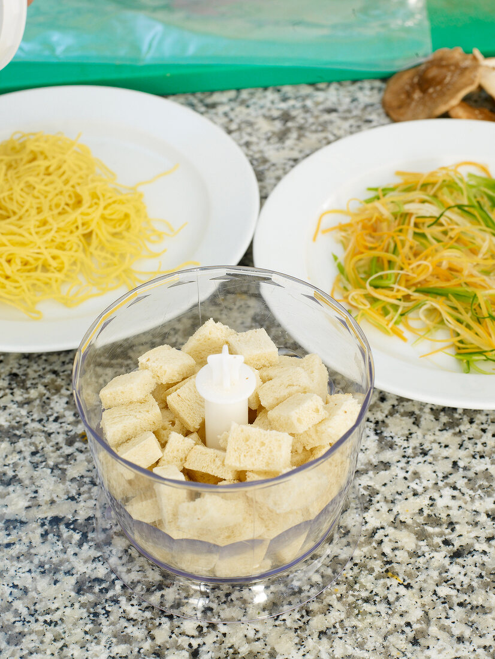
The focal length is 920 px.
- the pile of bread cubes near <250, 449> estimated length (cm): 12.1
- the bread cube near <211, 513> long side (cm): 2.9
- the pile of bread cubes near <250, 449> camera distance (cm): 39.9
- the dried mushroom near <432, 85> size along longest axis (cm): 8.8
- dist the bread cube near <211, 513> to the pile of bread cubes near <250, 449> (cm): 3.3
